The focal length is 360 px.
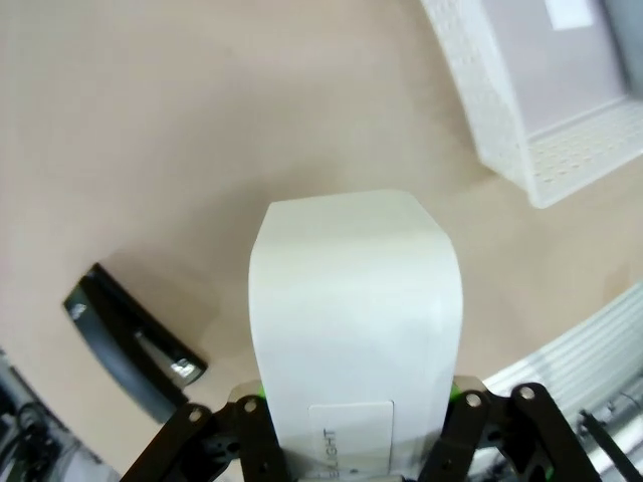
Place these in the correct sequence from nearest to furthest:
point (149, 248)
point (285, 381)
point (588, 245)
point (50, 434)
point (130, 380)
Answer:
point (285, 381) → point (130, 380) → point (149, 248) → point (588, 245) → point (50, 434)

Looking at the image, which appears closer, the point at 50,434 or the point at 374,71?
the point at 374,71

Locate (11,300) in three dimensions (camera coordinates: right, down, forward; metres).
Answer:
(-0.274, 0.048, 0.236)

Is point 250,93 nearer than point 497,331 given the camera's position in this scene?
Yes

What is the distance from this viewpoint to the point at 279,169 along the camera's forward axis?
0.227 metres

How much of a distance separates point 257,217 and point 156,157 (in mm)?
79

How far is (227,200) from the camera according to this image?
0.231 meters

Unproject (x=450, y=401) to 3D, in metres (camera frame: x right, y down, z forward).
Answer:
(0.039, 0.047, 0.099)

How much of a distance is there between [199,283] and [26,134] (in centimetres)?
17.6

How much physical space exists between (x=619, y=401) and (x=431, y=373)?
949 millimetres

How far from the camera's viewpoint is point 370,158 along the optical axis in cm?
23.0

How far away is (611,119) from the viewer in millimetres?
210

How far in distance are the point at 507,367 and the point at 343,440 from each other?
0.976ft

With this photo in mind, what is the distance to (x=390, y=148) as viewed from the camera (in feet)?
0.752

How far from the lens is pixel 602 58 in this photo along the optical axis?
0.211 m

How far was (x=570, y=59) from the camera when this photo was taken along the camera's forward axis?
8.33 inches

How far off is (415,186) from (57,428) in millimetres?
1796

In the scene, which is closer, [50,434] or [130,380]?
[130,380]

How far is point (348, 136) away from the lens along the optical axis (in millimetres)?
224

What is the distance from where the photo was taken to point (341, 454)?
0.087m

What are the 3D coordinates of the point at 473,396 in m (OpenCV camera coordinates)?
(0.046, 0.045, 0.098)

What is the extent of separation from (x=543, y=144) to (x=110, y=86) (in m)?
0.299

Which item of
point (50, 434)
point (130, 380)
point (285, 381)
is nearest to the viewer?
point (285, 381)
